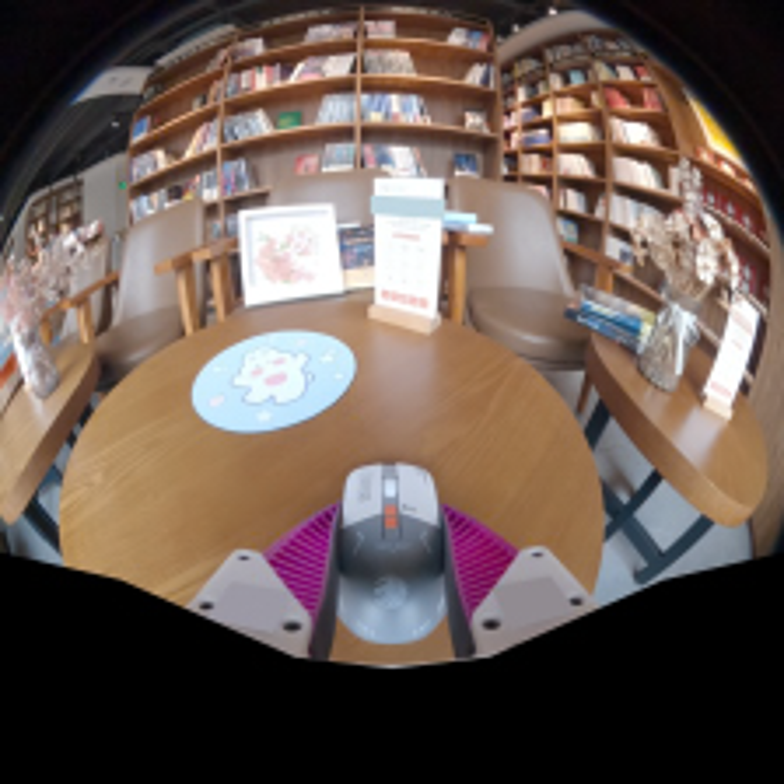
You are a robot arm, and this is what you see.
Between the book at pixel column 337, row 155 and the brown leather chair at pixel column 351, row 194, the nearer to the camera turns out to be the brown leather chair.
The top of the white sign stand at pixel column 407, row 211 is 8.0 inches above the table.
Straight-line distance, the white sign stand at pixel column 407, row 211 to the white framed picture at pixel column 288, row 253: 21.1 inches.
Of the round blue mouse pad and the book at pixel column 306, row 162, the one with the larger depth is the book.
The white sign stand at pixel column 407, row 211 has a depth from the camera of 13.9 inches.
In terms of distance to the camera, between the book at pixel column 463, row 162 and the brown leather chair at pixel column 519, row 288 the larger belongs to the book.
